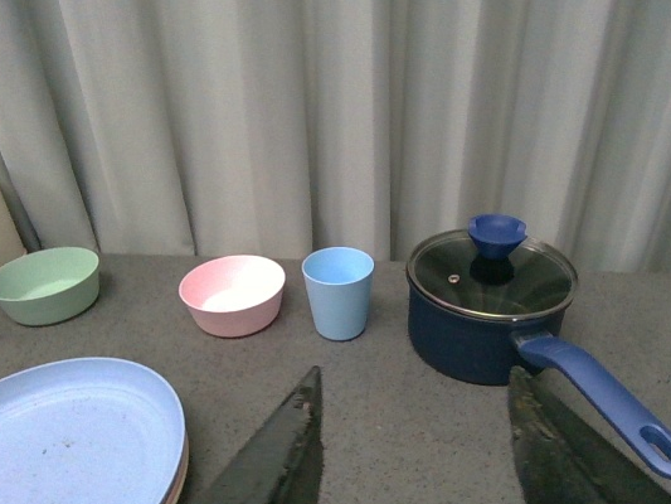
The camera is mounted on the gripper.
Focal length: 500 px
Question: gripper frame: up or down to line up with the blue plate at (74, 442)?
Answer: down

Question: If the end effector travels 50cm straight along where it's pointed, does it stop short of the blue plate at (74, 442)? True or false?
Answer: false

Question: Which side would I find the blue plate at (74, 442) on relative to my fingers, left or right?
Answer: left

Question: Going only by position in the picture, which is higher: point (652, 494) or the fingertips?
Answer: the fingertips

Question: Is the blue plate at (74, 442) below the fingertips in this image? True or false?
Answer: true

